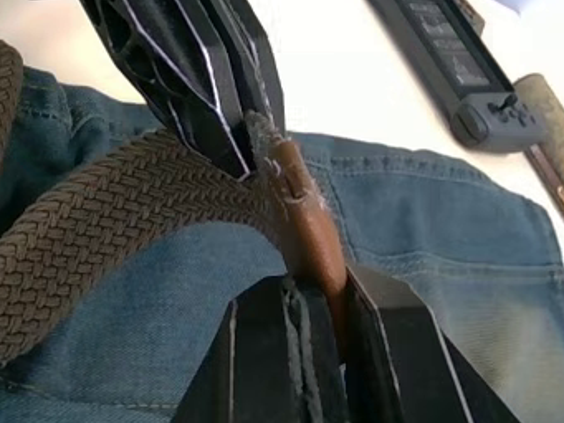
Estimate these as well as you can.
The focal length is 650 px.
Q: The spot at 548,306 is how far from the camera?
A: 0.438 m
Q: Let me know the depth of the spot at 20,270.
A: 0.175 m
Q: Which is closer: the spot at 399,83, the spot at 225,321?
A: The spot at 225,321
